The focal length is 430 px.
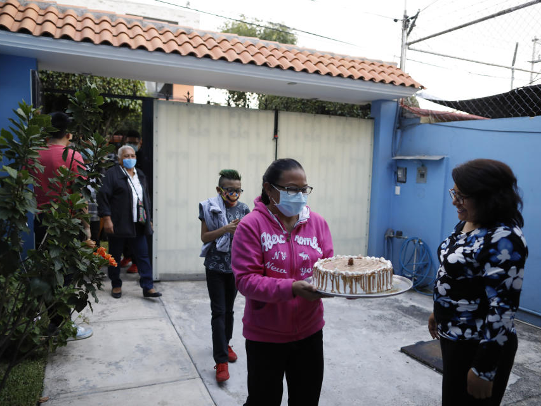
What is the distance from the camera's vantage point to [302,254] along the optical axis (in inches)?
90.2

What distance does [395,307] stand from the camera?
19.2 ft

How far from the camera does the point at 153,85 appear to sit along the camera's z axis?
19792 millimetres

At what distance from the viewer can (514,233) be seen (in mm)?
2066

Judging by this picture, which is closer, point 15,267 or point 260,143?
point 15,267

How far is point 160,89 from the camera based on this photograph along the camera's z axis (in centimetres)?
1682

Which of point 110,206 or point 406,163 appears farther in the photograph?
point 406,163

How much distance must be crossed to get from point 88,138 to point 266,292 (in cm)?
151

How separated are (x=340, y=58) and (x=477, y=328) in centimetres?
610

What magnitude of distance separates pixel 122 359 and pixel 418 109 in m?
6.01

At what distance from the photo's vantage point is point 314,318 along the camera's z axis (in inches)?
92.0

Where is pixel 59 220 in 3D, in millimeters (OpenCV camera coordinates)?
(-1147, 95, 2302)

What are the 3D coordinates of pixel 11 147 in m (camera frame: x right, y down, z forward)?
(-1.29, -0.28, 2.12)

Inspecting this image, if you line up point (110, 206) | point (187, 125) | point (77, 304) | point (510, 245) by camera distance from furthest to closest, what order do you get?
point (187, 125) → point (110, 206) → point (77, 304) → point (510, 245)

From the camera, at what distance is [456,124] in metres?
6.39

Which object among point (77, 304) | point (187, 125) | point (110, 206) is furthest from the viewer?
point (187, 125)

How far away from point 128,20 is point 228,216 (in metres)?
4.15

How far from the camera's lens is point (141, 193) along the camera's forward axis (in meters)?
5.66

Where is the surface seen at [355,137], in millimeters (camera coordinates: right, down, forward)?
(1505, -1163, 7582)

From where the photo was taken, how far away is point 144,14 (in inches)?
829

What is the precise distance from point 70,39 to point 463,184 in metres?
4.87

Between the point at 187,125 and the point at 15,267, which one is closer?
the point at 15,267

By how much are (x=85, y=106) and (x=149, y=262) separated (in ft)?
11.9
